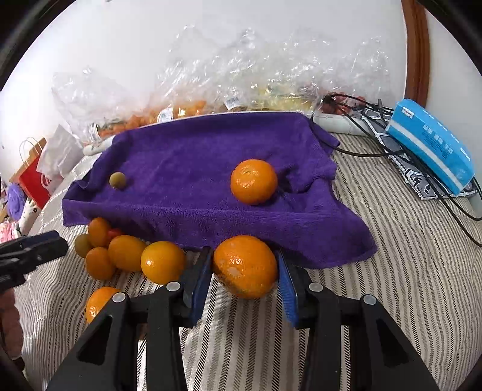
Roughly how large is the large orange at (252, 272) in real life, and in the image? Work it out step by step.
Physical span ≈ 4.0 cm
Edges: (223, 241), (270, 291)
Span in the image = √((270 - 223)² + (291 - 241)²) = 69 px
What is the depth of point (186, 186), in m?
0.202
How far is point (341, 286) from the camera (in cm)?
11.2
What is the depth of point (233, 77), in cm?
31.2
